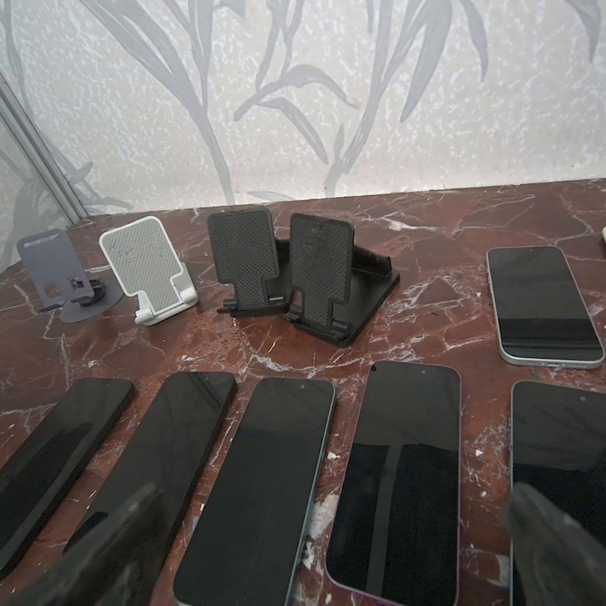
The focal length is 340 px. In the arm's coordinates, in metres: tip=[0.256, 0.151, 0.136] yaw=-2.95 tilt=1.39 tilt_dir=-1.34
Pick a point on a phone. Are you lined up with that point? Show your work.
Phone: at (548, 333)
Going straight down, the gripper lands: below the image
Error right in the image ≈ 0.157 m
Error up in the image ≈ 0.162 m
Image right, in the arm's axes = (cos(yaw), sin(yaw)) = (cos(-2.95), sin(-2.95)) = (-0.982, -0.190)
Image up, in the arm's axes = (-sin(yaw), cos(yaw)) = (0.190, -0.982)
Move = error right × image right + error up × image up = 0.157 × (-0.982, -0.190) + 0.162 × (0.190, -0.982) = (-0.123, -0.189) m
Goal = tip + move = (0.256, 0.151) + (-0.123, -0.189) = (0.133, -0.038) m
Distance to move = √((-0.123)² + (-0.189)²) = 0.225 m
Lined up (within 0.02 m)? 0.225 ≥ 0.02, so no
